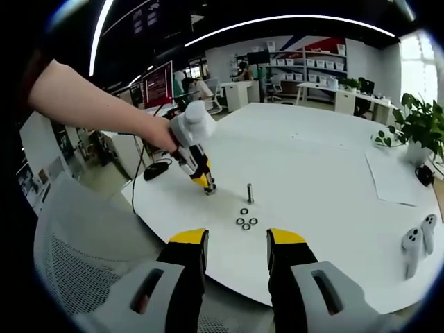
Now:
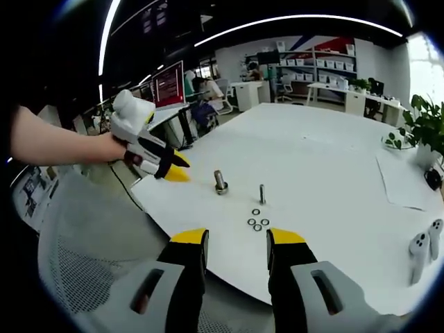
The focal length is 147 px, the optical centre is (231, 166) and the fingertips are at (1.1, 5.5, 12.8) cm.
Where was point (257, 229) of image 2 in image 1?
[246, 228]
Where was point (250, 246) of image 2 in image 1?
[241, 245]
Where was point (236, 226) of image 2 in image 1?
[225, 225]
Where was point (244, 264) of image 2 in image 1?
[235, 264]
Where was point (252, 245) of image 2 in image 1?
[243, 244]
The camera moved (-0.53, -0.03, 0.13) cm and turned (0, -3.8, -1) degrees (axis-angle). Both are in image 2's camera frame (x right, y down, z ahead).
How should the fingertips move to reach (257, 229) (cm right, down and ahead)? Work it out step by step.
In image 1: (246, 228)
Lens distortion: small
Without the rotation = (246, 228) rotated by (0, 3.8, 1) degrees = (255, 229)
Parallax in x = 255 - 257 = -2 px, too small to triangulate
Depth by eye ≈ 28.4 cm
Right of the camera ≈ 5.4 cm
Down from the camera ≈ 13.3 cm
Offset = (right, down, depth) - fingertips = (5.4, 13.3, 28.4) - (1.1, 5.5, 12.8) = (4.3, 7.8, 15.6) cm
Is that point where the fingertips would close? no
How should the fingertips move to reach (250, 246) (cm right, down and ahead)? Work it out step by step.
In image 1: (241, 245)
Lens distortion: too large to triangulate
Depth by eye ≈ 25.5 cm
Right of the camera ≈ 3.7 cm
Down from the camera ≈ 15.8 cm
Offset = (right, down, depth) - fingertips = (3.7, 15.8, 25.5) - (1.1, 5.5, 12.8) = (2.6, 10.3, 12.7) cm
Is that point where the fingertips would close? no
